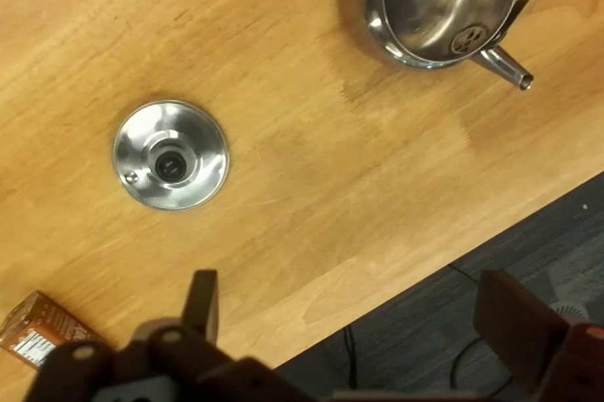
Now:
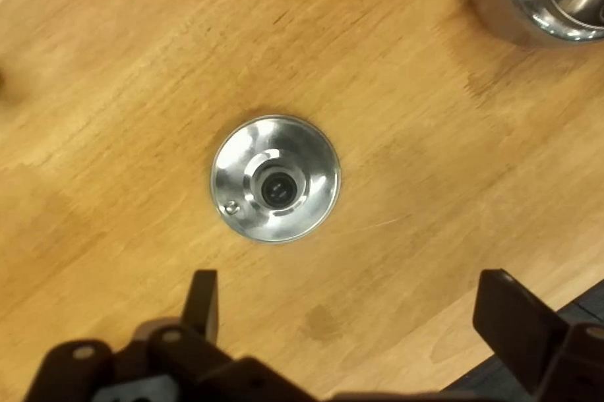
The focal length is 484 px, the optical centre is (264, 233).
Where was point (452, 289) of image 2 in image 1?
[324, 262]
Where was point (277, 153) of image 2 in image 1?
[173, 134]
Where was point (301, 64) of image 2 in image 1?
[198, 58]
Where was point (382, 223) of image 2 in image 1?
[265, 201]
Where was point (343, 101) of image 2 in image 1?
[234, 93]
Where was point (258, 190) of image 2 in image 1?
[153, 164]
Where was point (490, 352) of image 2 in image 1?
[354, 317]
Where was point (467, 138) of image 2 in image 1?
[341, 136]
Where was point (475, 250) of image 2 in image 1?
[344, 231]
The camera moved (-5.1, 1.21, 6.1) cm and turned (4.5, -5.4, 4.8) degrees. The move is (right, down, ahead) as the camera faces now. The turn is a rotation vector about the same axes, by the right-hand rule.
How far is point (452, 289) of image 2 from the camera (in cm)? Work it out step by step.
Match in image 1: (324, 262)
Lens distortion: small
Without the rotation = (324, 262) rotated by (-4.5, 5.4, -4.8) degrees = (376, 294)
Parallax in x = 376 - 452 = -76 px
Pixels from centre = 376 - 264 = 112 px
Depth = (focal length · move right - pixels from centre · move ahead) / parallax = (484 · (-5.1) - 112 · 6.1) / (-76) = (-2468.4 - 683.2) / (-76) = -3151.6 / (-76) = 41.5 cm
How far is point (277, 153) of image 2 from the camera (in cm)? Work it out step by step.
Match in image 1: (173, 134)
Lens distortion: small
Without the rotation = (173, 134) rotated by (-4.5, 5.4, -4.8) degrees = (214, 180)
Parallax in x = 214 - 277 = -63 px
Pixels from centre = 214 - 264 = -50 px
Depth = (focal length · move right - pixels from centre · move ahead) / parallax = (484 · (-5.1) - (-50) · 6.1) / (-63) = (-2468.4 - (-305)) / (-63) = -2163.4 / (-63) = 34.3 cm
